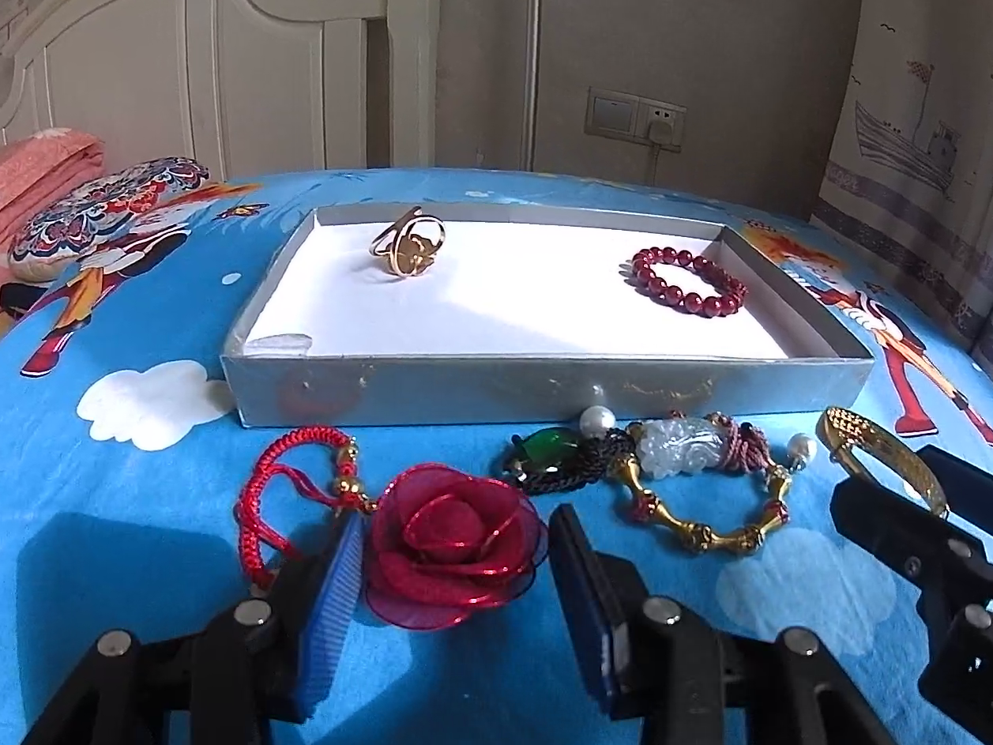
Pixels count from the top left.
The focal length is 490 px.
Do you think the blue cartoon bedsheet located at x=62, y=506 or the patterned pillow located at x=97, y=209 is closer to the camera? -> blue cartoon bedsheet
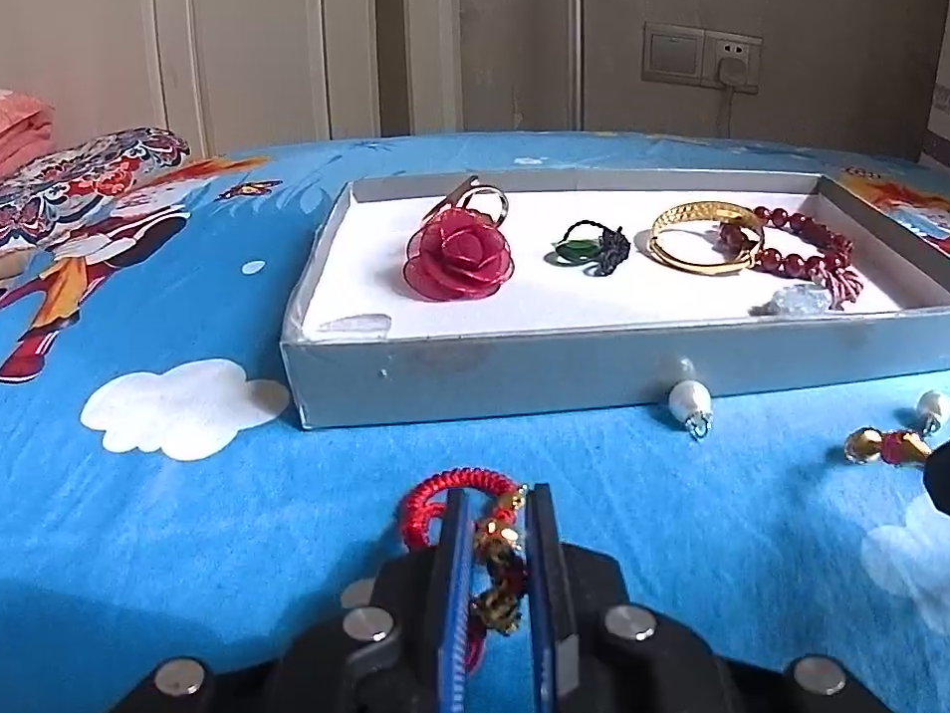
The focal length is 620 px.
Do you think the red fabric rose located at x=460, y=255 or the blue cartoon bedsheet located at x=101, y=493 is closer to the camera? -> blue cartoon bedsheet
